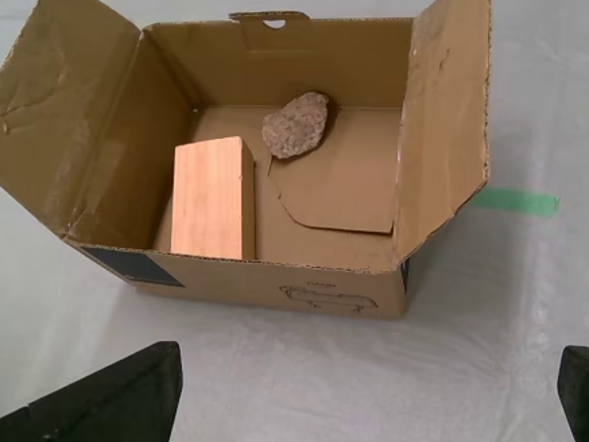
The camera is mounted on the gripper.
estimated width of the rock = 60 mm
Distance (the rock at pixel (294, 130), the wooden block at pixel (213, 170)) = 79 mm
